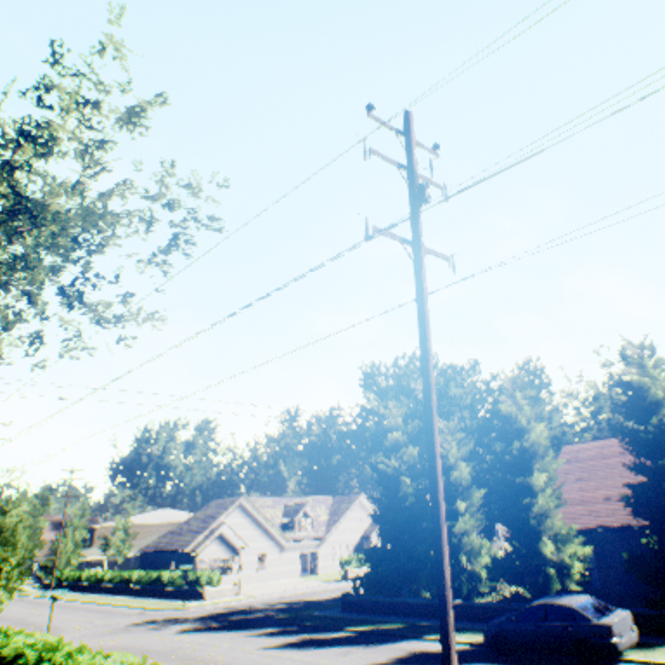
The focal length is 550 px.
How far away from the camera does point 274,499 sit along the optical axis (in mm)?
65548

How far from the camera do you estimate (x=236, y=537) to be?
54996 millimetres

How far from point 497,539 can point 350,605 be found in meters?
55.6

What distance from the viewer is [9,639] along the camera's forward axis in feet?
61.5

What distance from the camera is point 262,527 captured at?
58606 millimetres

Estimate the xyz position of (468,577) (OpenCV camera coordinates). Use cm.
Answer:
(686, 1174, 2732)

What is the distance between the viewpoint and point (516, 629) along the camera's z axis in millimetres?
18179

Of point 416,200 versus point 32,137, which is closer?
point 416,200

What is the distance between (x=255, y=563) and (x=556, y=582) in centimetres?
3974

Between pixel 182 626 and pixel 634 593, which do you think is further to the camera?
pixel 182 626

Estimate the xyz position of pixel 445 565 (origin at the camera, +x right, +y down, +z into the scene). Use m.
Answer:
(1.77, 3.42, 8.42)

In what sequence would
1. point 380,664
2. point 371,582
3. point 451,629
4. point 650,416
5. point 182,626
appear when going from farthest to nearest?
point 182,626 → point 371,582 → point 650,416 → point 380,664 → point 451,629

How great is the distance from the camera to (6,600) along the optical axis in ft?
83.1

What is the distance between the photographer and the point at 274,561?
2301 inches

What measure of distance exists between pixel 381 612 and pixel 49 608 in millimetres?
31414

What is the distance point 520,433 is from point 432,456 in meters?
18.6

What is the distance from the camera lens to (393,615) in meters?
28.4

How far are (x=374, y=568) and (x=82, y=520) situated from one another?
62.7 metres

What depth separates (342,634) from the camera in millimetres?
25388

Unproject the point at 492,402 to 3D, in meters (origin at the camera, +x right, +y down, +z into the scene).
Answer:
(10.40, 4.37, 34.42)

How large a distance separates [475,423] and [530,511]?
9090 millimetres

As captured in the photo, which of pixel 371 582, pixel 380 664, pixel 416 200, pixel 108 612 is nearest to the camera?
pixel 416 200

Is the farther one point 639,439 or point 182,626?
point 182,626
